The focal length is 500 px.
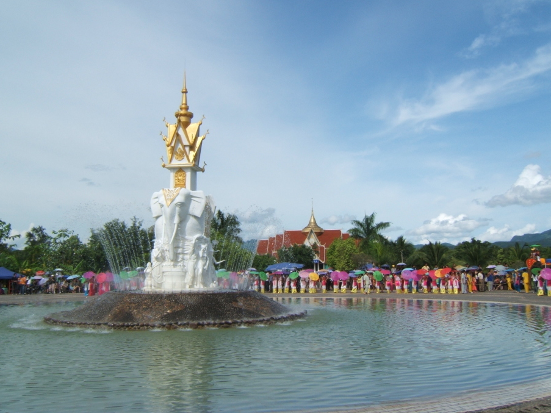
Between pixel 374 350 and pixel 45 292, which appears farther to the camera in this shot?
pixel 45 292

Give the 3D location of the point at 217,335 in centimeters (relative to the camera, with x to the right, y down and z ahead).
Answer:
(-150, 335, 1319)

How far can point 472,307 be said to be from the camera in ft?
68.6

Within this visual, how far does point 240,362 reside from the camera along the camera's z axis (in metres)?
9.76

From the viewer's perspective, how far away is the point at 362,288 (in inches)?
1290

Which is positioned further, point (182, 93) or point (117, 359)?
point (182, 93)

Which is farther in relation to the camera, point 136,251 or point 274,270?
point 136,251

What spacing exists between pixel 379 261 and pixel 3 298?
35.2 m

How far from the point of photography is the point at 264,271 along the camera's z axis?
1594 inches

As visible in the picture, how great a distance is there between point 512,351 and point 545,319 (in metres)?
6.39

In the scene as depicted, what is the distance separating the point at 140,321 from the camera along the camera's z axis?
1463cm

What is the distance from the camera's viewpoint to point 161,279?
1972 centimetres

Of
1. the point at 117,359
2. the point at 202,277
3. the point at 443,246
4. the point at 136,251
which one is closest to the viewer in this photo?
the point at 117,359

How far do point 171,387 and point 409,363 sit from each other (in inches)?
176

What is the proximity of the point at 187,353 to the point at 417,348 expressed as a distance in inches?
197

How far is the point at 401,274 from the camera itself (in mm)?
32385

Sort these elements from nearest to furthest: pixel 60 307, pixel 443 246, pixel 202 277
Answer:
1. pixel 202 277
2. pixel 60 307
3. pixel 443 246

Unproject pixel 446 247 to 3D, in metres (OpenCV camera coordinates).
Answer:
(18.54, 4.42, 54.32)

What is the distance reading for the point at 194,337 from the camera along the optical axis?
12993mm

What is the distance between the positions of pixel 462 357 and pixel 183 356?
560cm

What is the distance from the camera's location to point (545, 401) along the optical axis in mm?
6581

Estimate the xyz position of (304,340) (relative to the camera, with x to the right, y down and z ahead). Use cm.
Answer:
(70, 326, 1230)

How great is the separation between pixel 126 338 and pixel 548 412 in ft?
32.3
